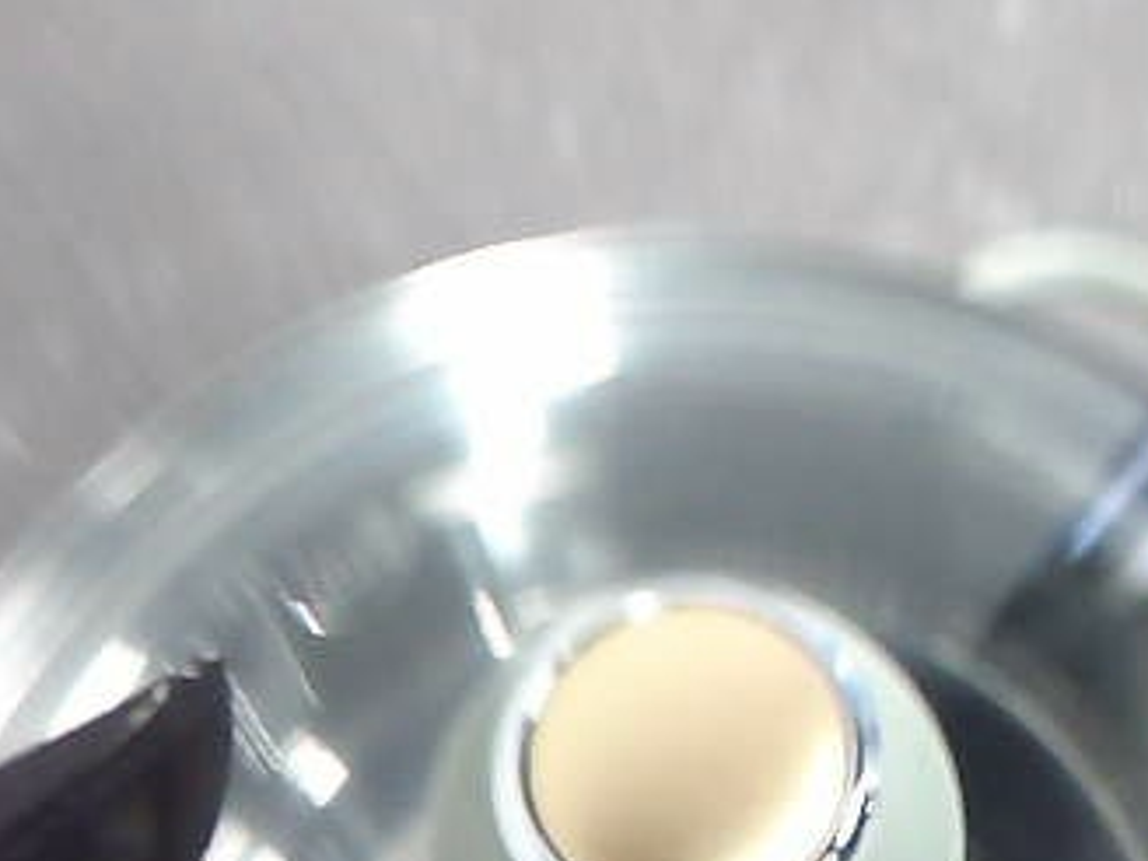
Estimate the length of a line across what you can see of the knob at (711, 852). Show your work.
Physical size ≈ 7.0 cm
Edge pixels: (428, 852), (964, 852)
Size in the image = 964 − 428 = 536 px
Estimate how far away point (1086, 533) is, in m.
0.292
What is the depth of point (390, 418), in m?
0.285
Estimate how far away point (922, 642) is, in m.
0.337
